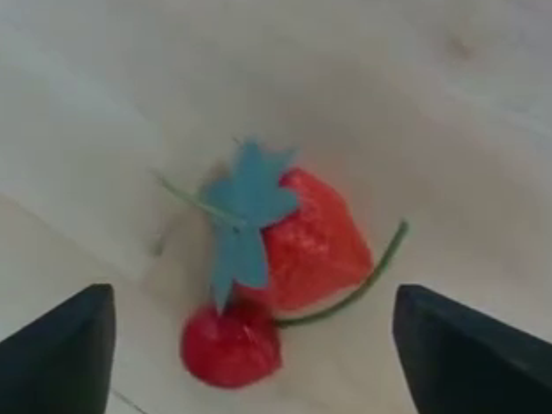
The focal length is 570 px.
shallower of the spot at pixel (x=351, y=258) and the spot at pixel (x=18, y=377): The spot at pixel (x=18, y=377).
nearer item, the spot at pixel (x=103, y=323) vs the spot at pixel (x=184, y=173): The spot at pixel (x=103, y=323).
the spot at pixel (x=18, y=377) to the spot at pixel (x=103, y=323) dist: 2.6 cm.
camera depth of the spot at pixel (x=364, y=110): 14.9 cm.
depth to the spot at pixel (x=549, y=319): 15.7 cm.
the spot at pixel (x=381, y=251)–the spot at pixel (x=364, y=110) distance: 3.8 cm.
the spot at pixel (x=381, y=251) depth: 15.7 cm.
